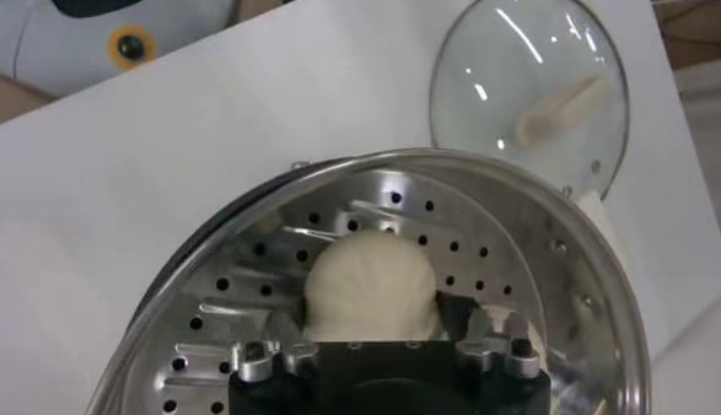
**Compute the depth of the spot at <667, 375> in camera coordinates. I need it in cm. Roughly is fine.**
Maybe 53 cm.

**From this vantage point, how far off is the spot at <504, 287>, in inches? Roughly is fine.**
It's about 11 in away.

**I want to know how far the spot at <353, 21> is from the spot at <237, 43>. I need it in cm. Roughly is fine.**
Roughly 12 cm in a straight line.

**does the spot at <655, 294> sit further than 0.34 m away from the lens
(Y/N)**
Y

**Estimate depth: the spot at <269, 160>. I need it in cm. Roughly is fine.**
The spot at <269, 160> sits about 37 cm away.

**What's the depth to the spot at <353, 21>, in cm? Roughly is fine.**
I'd estimate 40 cm.

